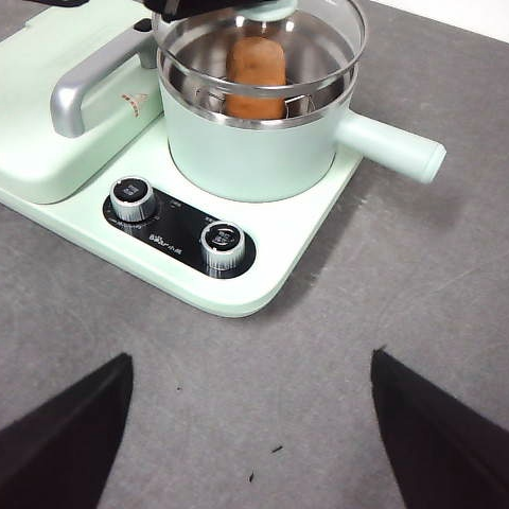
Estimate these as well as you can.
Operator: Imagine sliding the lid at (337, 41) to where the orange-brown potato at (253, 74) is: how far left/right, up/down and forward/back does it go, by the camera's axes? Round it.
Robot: 7 cm to the left, then 3 cm down, then 2 cm back
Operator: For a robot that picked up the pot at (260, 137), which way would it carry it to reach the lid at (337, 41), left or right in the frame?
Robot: Right
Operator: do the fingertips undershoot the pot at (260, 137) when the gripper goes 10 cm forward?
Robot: Yes
